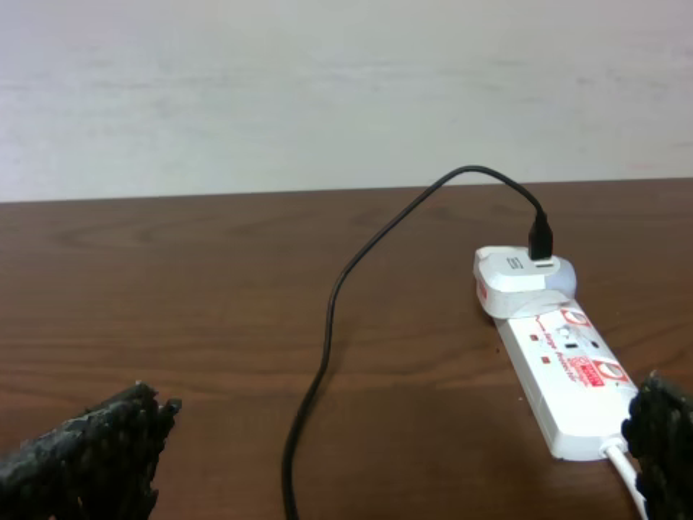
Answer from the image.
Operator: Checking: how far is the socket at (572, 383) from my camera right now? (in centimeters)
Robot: 27.6 centimeters
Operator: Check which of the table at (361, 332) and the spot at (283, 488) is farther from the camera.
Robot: the table at (361, 332)
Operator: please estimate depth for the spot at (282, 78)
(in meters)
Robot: 0.551 meters
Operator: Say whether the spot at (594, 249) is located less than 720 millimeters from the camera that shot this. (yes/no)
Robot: yes
